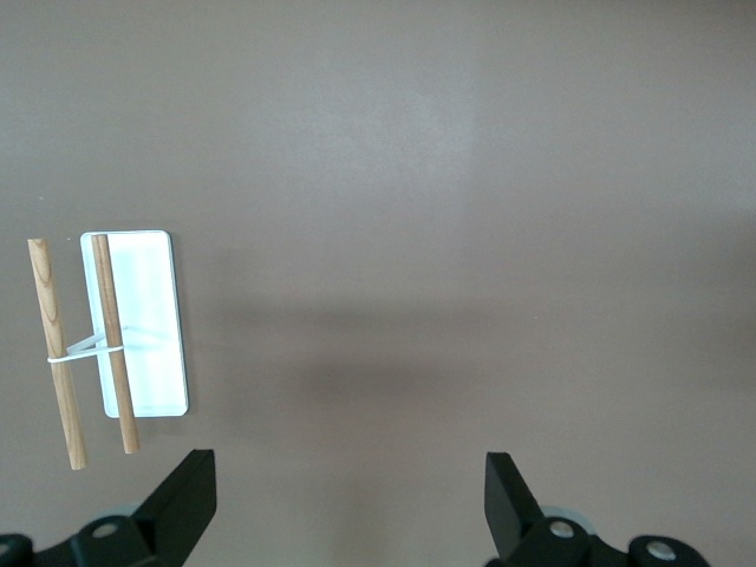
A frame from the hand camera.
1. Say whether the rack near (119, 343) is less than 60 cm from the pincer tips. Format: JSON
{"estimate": true}
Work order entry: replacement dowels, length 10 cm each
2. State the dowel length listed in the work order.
The work order lists a dowel length of 10 cm each.
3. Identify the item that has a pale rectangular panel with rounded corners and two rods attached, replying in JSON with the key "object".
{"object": "a small rack or holder"}
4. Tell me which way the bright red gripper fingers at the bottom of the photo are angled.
The gripper fingers are black, not red, and they angle inward toward each other as they rise.
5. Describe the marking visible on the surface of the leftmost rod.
Wood grain lines
